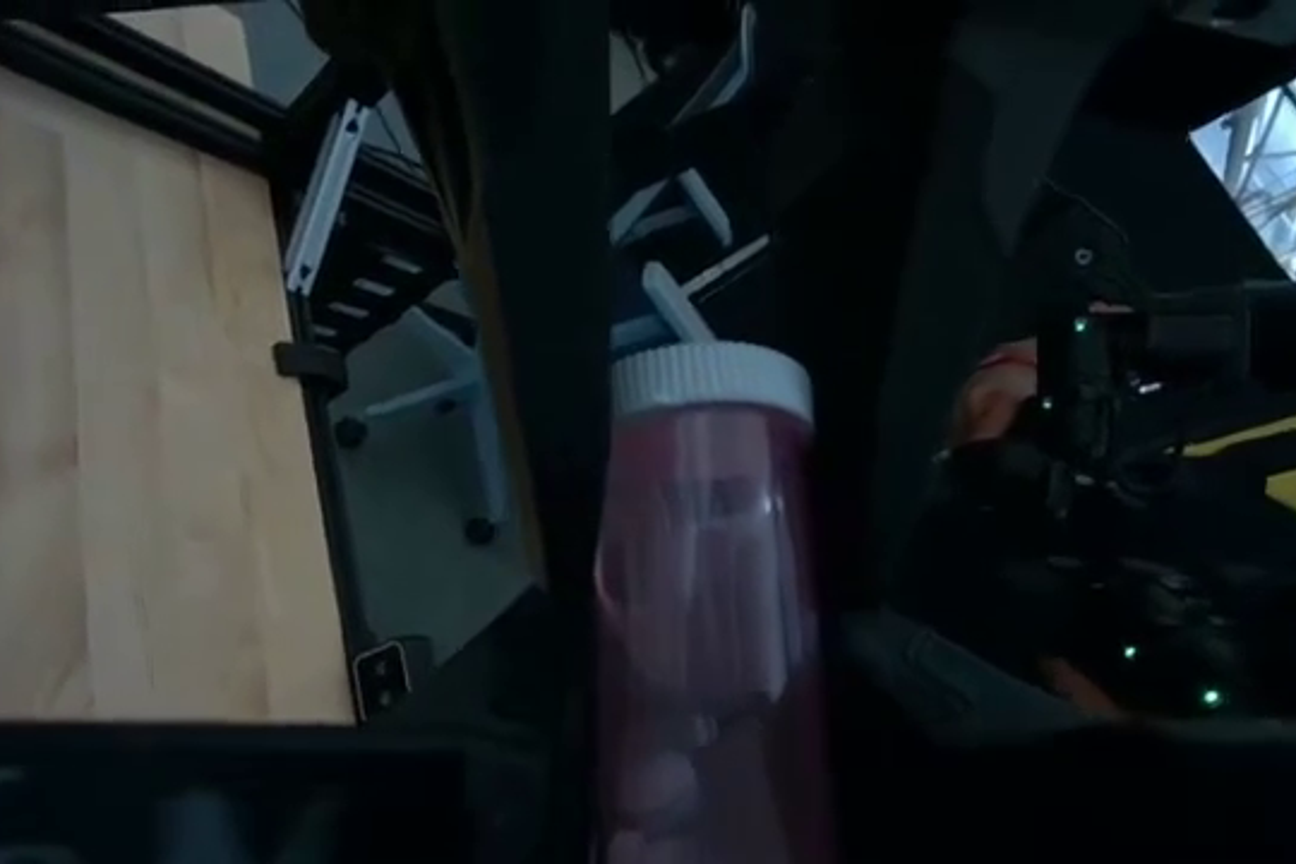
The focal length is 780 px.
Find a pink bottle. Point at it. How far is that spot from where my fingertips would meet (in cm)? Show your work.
Where the fingertips would meet: at (689, 575), depth ≈ 11.0 cm
Pink bottle: at (704, 601), depth ≈ 7.4 cm
Ahead = object depth - fingertip depth = 7.4 - 11.0 = -3.6 cm
Right of the fingertips ≈ -0.2 cm
Down from the fingertips ≈ -0.4 cm
Straight-line distance = √(ahead² + right² + down²) = √((-3.6)² + (-0.2)² + (-0.4)²) = 3.6 cm
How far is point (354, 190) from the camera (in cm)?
70.2
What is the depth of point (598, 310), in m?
0.07
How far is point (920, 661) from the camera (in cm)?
6.9
